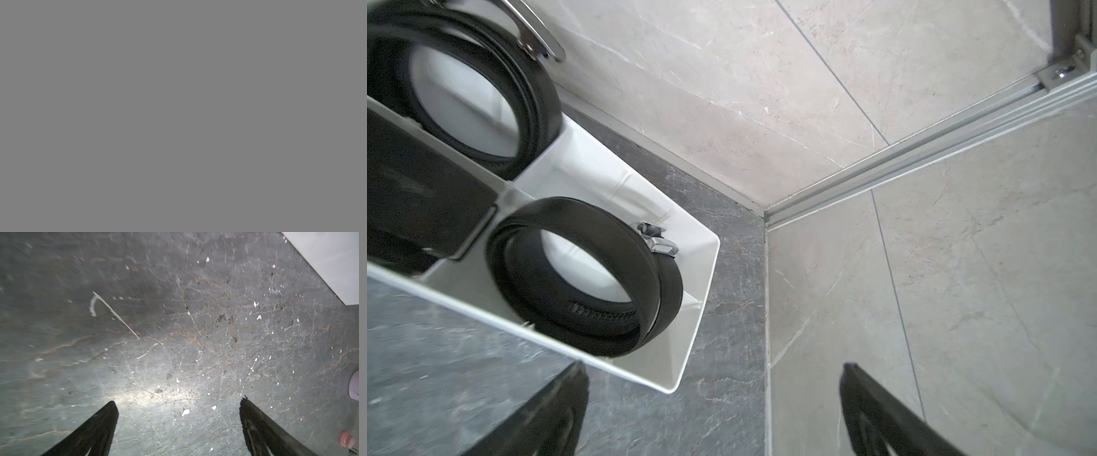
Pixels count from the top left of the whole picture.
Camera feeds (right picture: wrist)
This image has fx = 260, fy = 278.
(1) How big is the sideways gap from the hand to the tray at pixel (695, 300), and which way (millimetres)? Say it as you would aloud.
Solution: Twenty-nine millimetres to the left.
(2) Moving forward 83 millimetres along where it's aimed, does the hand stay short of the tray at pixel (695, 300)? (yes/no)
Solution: Yes.
